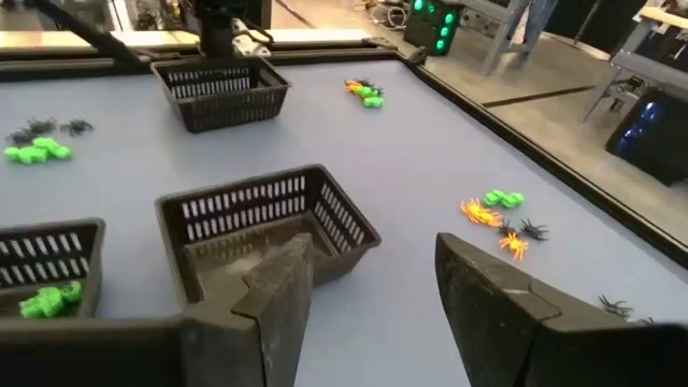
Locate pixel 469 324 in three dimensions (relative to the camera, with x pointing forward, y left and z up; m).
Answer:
(0.084, -0.030, -0.031)

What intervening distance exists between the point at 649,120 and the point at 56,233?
3.282m

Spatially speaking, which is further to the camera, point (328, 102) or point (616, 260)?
point (328, 102)

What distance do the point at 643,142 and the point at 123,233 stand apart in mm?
3253

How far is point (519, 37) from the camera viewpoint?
3.507m

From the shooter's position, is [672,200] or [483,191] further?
[672,200]

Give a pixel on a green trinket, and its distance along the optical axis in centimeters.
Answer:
(48,301), 24.8 centimeters

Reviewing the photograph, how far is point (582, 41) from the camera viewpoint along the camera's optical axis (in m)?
4.467

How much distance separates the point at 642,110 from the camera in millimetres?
2474

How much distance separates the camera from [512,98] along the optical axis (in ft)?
9.685

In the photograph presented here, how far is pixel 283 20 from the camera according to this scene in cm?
341.5

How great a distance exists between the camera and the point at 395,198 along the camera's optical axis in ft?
1.353

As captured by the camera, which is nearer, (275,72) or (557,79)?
(275,72)

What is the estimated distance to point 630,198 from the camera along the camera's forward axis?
82.16 inches

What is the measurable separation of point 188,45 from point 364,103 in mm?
325

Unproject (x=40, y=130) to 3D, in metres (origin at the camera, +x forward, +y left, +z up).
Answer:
(0.402, 0.350, 0.073)

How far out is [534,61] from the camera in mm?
3829

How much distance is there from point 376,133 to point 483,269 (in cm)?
44.8
